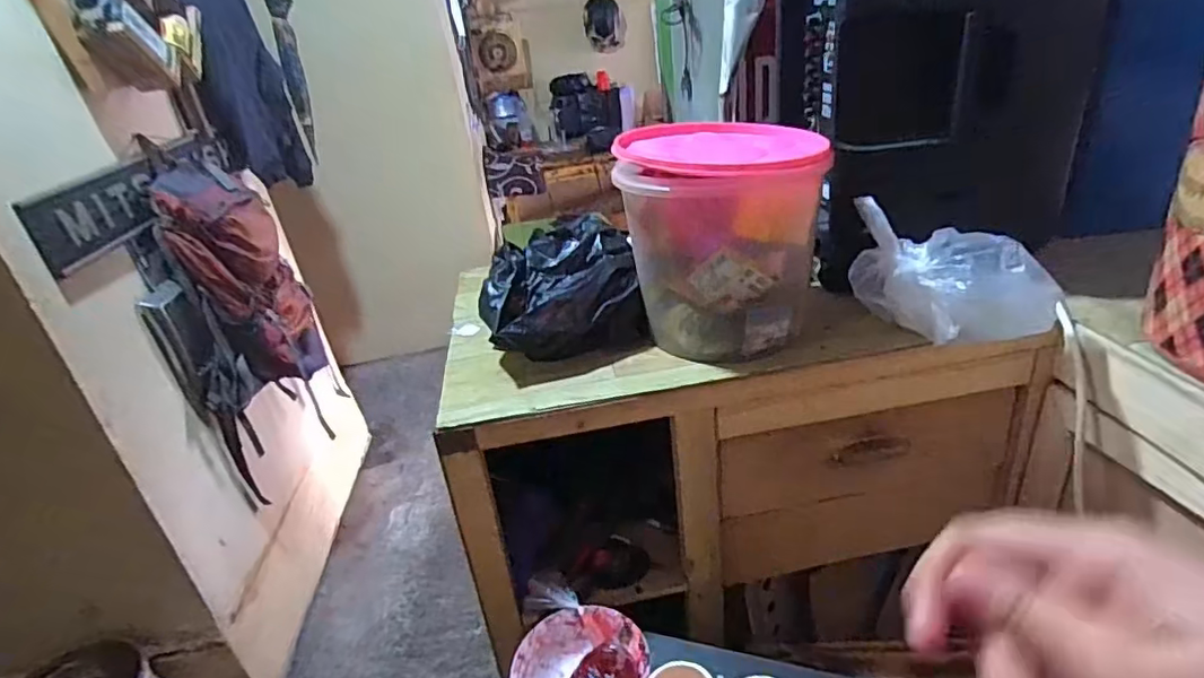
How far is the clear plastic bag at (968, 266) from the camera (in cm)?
75.5
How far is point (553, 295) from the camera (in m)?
0.818
